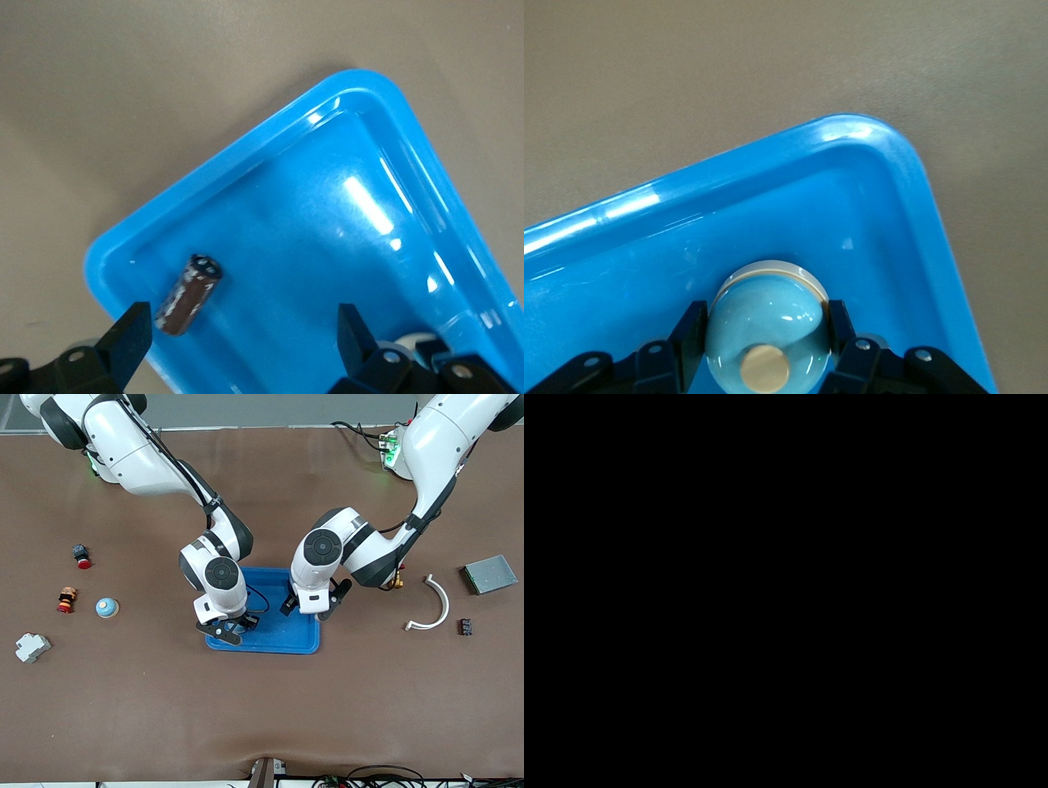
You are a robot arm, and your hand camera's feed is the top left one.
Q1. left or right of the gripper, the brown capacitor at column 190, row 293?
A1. Left, no doubt.

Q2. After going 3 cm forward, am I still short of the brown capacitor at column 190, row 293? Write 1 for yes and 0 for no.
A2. 1

